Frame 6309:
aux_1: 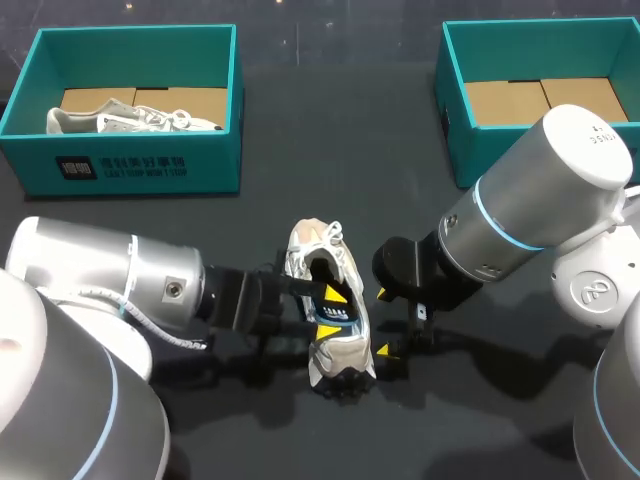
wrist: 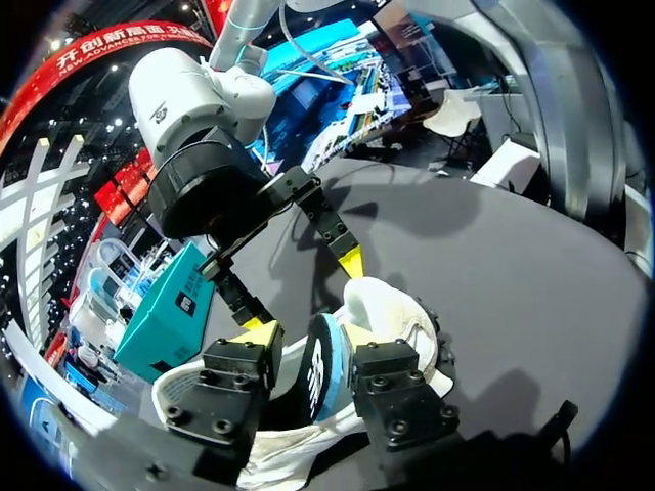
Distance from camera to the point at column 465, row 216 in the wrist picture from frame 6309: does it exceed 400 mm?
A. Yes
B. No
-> B
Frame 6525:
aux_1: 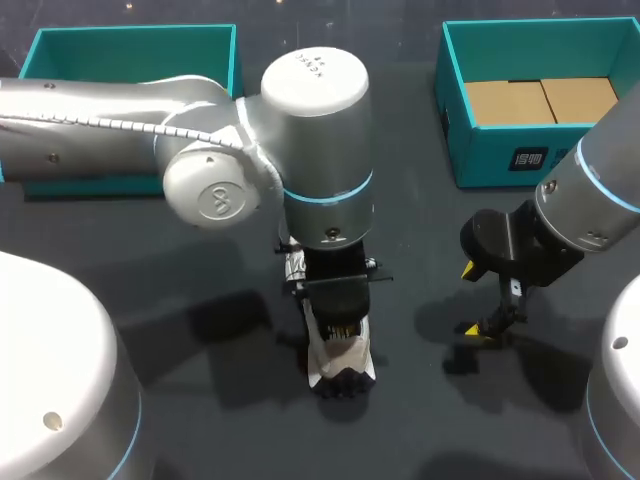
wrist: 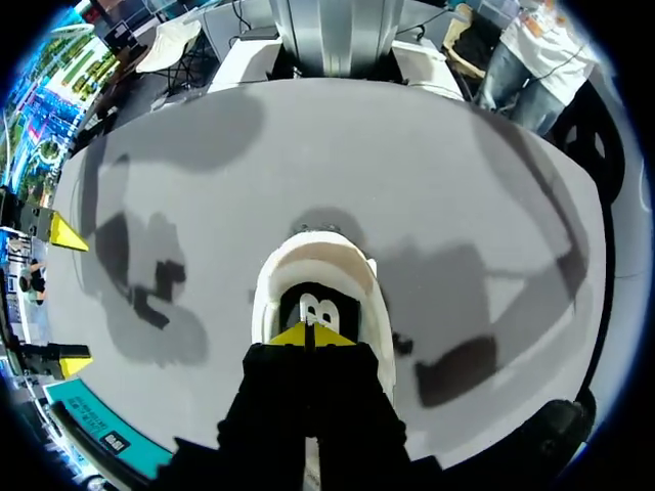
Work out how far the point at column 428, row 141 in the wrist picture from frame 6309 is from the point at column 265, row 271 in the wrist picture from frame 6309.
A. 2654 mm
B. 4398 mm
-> A
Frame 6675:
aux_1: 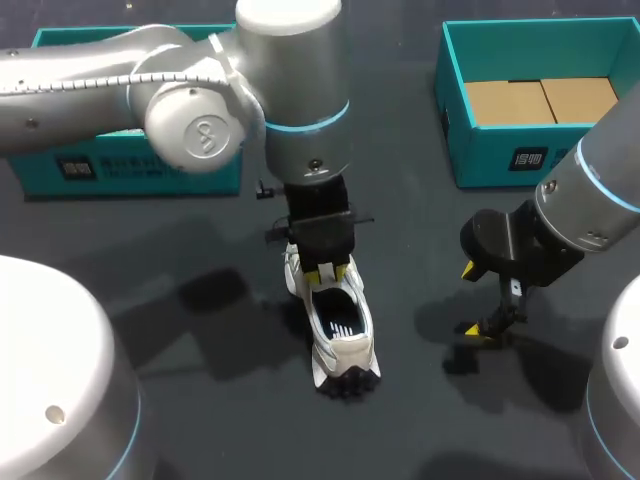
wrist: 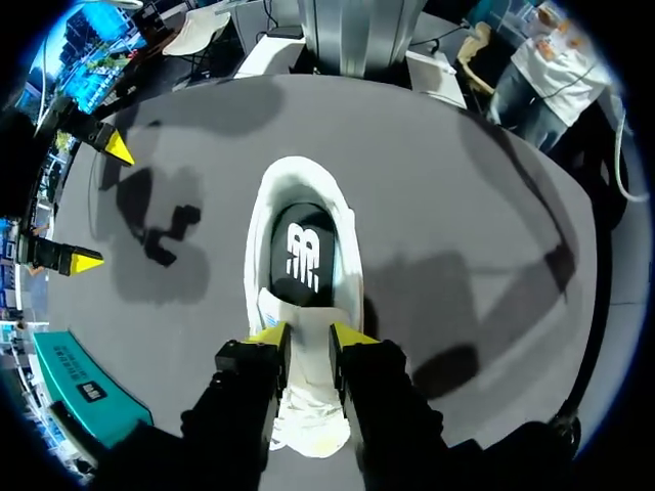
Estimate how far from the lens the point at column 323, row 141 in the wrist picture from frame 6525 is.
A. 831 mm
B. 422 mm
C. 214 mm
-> C
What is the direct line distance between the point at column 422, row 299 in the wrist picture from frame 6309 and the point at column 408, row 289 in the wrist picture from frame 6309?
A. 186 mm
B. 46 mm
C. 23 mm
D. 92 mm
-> C
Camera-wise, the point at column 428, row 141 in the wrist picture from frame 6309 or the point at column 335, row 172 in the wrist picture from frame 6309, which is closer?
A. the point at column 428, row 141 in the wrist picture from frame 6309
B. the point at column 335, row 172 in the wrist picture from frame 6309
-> B
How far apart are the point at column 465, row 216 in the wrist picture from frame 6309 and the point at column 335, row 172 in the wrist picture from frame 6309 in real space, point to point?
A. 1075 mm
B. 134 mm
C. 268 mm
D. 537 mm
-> D
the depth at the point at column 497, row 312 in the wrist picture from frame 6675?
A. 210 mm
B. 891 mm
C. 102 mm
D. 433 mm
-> A
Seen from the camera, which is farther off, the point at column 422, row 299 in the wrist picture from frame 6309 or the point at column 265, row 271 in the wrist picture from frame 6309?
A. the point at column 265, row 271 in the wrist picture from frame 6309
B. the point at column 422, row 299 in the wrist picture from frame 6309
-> A
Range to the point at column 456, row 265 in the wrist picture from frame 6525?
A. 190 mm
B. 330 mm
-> A
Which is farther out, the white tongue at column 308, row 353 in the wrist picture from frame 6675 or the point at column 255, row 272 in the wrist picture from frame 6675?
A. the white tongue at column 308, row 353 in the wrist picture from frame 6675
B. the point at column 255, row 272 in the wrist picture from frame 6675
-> B
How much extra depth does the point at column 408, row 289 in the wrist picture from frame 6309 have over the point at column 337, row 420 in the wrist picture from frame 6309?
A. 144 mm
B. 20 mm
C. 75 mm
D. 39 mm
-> A
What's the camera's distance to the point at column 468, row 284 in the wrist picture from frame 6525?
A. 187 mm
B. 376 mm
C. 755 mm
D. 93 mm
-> A
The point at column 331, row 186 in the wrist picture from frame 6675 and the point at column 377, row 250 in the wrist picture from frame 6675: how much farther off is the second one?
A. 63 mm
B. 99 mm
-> B
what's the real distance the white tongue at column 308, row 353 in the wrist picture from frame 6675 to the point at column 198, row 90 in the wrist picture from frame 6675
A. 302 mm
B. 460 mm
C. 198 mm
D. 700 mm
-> B
